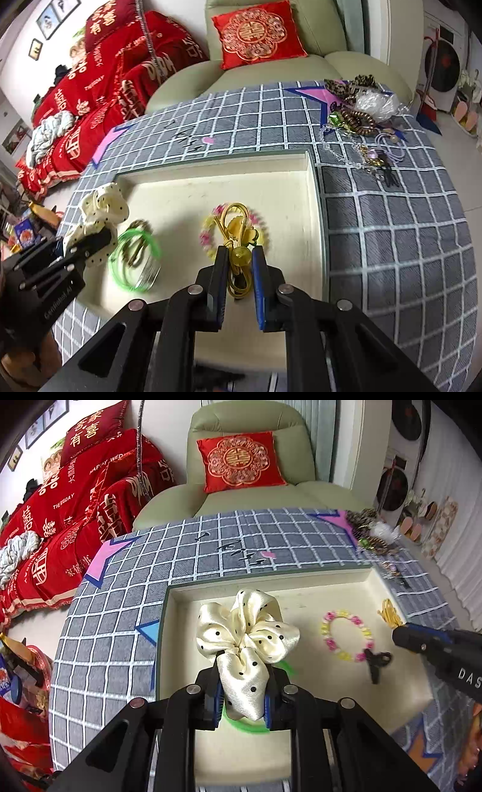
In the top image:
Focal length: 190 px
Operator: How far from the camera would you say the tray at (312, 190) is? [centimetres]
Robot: 18.9
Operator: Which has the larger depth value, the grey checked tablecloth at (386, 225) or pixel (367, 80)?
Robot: pixel (367, 80)
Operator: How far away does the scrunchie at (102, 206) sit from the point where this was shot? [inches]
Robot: 6.0
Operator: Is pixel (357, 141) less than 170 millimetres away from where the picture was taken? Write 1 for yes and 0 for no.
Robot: 0
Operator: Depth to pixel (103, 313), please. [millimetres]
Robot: 172
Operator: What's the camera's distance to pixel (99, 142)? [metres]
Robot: 0.974
